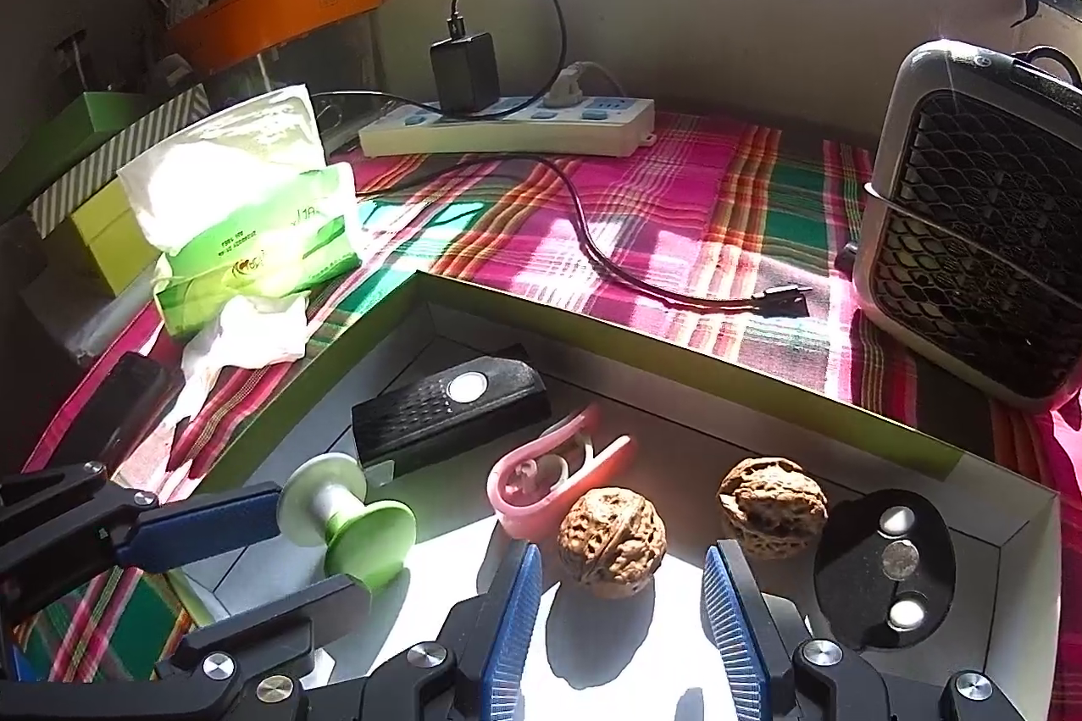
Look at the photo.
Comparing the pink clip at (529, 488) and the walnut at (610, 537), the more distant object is the pink clip.
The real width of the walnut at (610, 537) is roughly three centimetres.
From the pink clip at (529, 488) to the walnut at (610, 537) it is three centimetres.
